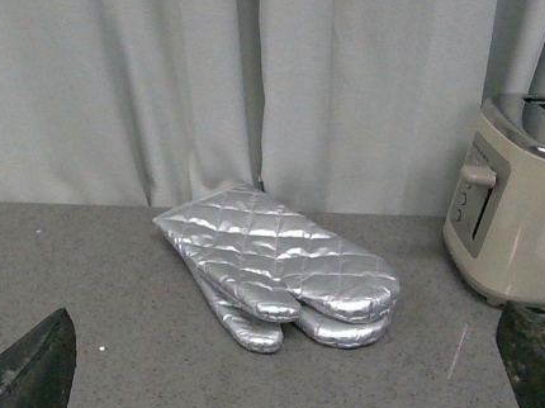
How much distance separates the camera from the spot at (124, 100)? Answer in a sentence.
Answer: It's roughly 617 millimetres from the lens.
How much distance separates the camera from the spot at (34, 157)? Answer in a sentence.
Answer: It's roughly 638 millimetres from the lens.
How much distance separates the camera from the spot at (534, 284)? Answer in a sentence.
Answer: It's roughly 522 millimetres from the lens.
How much distance separates the camera from the spot at (318, 404)? Answer in a sentence.
Answer: It's roughly 423 millimetres from the lens.
